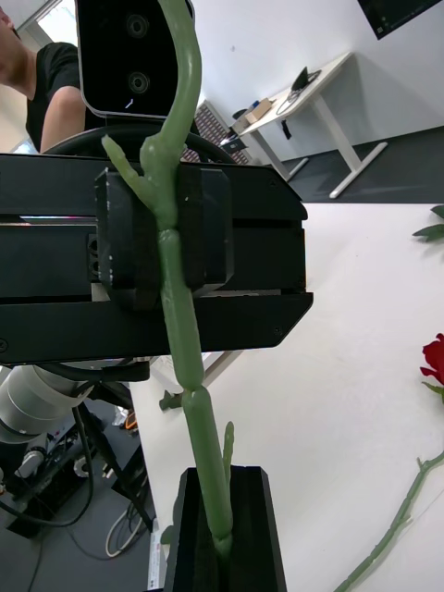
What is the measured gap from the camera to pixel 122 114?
143mm

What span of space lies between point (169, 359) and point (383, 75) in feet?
7.95

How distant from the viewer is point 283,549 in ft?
1.34

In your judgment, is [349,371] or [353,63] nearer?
[349,371]

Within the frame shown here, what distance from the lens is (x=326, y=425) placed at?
48.5 cm

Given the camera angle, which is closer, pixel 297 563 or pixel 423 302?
pixel 297 563

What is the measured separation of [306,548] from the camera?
393 millimetres

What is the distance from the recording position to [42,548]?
2135 millimetres

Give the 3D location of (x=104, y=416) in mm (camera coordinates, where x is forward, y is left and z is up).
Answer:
(2450, 767, -808)

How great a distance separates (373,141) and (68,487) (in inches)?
130.96

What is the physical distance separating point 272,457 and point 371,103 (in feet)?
9.12

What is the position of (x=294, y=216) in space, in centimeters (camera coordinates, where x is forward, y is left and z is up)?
(13.4, -2.8, 3.0)

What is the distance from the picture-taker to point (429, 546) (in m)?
0.32

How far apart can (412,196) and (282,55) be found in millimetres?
1619

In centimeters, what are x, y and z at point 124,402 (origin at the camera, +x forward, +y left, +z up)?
(115.1, 29.5, -33.5)

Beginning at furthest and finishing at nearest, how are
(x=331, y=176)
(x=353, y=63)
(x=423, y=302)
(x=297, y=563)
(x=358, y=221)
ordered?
(x=331, y=176) → (x=353, y=63) → (x=358, y=221) → (x=423, y=302) → (x=297, y=563)

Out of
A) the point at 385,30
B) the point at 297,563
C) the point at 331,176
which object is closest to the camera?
the point at 297,563

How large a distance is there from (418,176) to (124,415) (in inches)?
89.67

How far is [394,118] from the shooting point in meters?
2.50

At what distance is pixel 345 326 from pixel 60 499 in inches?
97.20

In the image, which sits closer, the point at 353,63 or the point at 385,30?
the point at 385,30

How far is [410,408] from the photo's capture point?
42.3 centimetres

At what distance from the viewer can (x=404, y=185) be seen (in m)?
2.18
